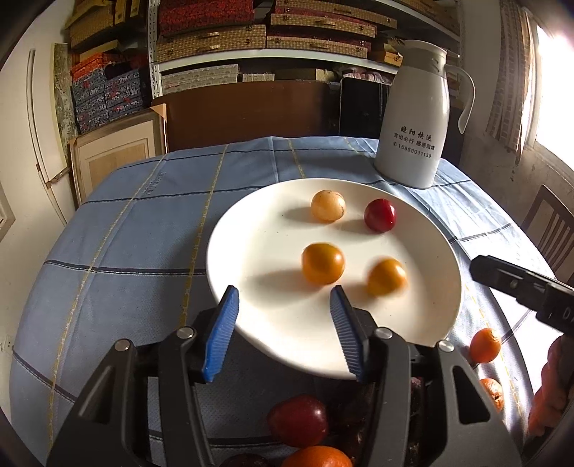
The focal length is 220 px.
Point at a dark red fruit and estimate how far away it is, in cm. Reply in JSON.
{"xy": [379, 214], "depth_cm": 24.1}
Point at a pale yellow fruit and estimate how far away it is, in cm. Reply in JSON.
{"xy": [327, 206], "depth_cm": 25.5}
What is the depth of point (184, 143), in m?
0.954
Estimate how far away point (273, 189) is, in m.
0.278
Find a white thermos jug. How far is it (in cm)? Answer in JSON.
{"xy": [416, 119], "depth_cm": 29.9}
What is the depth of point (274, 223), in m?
0.261
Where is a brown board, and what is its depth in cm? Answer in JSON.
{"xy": [244, 111], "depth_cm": 93.7}
